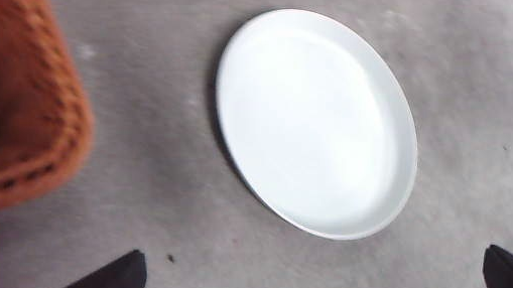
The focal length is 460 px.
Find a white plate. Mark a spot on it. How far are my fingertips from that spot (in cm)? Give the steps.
Where the fingertips would meet: pixel (320, 260), depth ≈ 12.3 cm
White plate: pixel (313, 120), depth ≈ 37.0 cm
Forward = object depth - fingertip depth = 37.0 - 12.3 = 24.7 cm
Right of the fingertips ≈ -0.3 cm
Down from the fingertips ≈ -5.4 cm
Straight-line distance = sqrt(forward^2 + right^2 + down^2) = sqrt(24.7^2 + (-0.3)^2 + (-5.4)^2) = 25.3 cm
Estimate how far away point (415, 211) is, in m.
0.411
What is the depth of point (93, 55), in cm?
28.7
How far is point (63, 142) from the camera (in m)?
0.204
